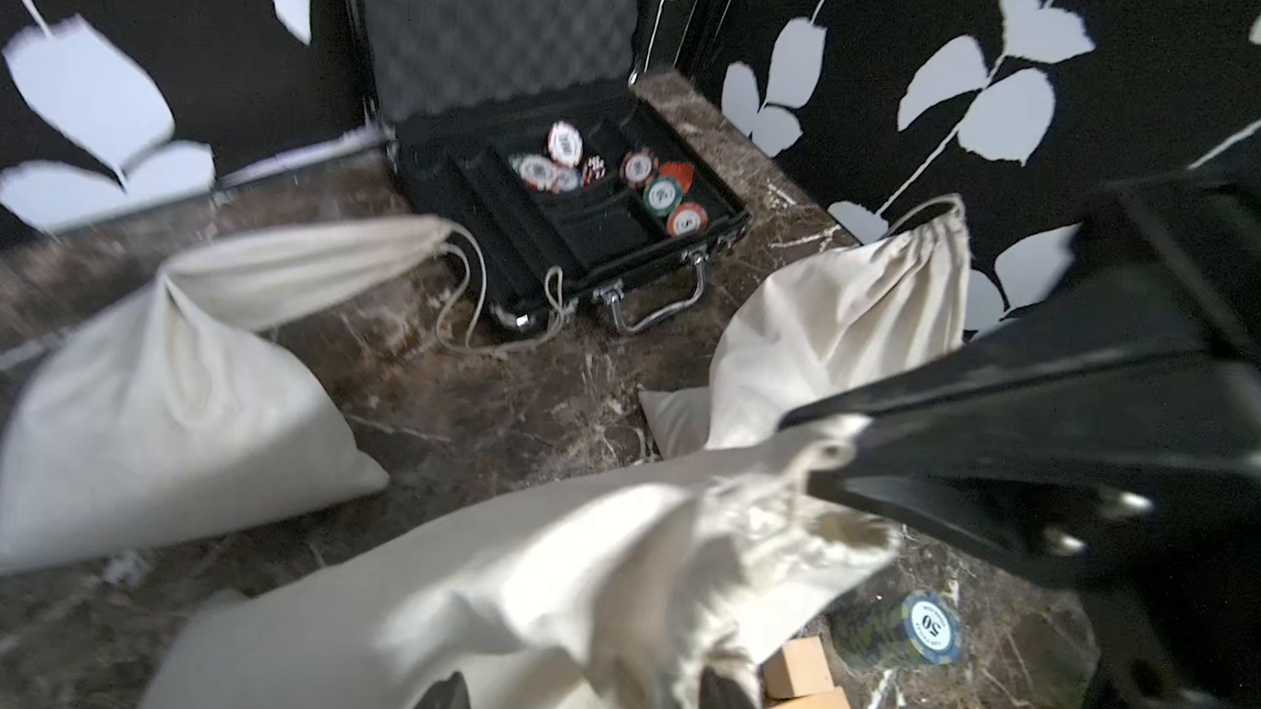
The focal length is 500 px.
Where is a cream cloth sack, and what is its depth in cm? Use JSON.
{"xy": [177, 434], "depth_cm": 22.7}
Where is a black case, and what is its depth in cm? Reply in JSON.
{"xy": [492, 56], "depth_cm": 46.0}
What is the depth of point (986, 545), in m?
0.13
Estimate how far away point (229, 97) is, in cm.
40.8
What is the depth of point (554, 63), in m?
0.50
